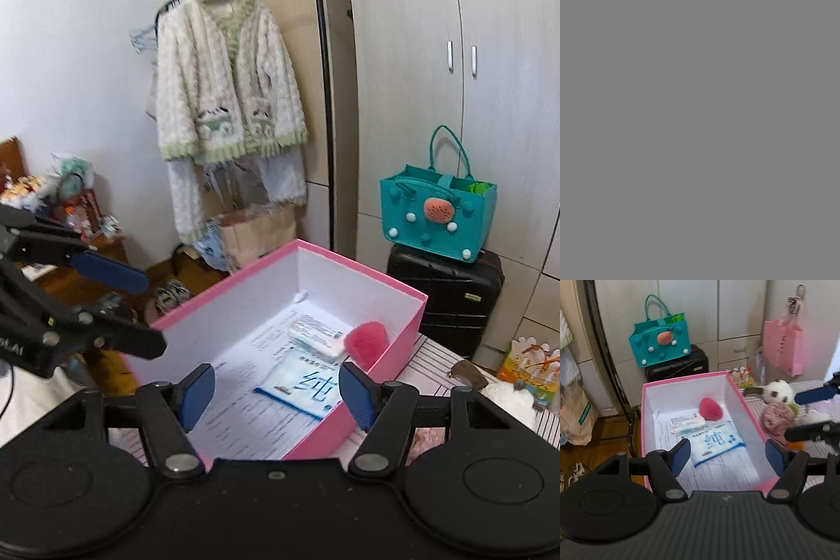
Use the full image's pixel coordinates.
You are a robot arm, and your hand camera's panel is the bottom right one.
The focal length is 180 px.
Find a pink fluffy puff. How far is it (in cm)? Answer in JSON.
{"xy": [710, 408], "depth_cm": 44.0}
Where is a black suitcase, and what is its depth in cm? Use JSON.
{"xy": [678, 367], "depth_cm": 92.1}
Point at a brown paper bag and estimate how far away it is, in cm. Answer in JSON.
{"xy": [573, 417], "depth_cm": 78.9}
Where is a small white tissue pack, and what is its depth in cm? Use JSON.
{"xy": [688, 422], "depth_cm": 42.0}
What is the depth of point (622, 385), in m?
1.067
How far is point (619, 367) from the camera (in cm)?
97.5
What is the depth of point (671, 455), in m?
0.110
